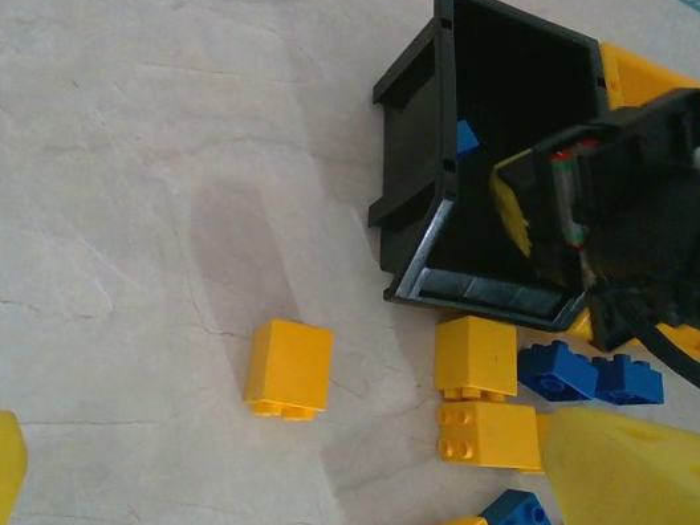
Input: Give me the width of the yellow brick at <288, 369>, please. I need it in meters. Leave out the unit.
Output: 0.040
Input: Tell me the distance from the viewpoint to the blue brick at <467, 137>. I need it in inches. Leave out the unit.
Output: 12.8
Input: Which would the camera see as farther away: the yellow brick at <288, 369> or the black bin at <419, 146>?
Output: black bin
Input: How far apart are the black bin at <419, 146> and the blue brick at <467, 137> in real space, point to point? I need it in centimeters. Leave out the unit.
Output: 5.8
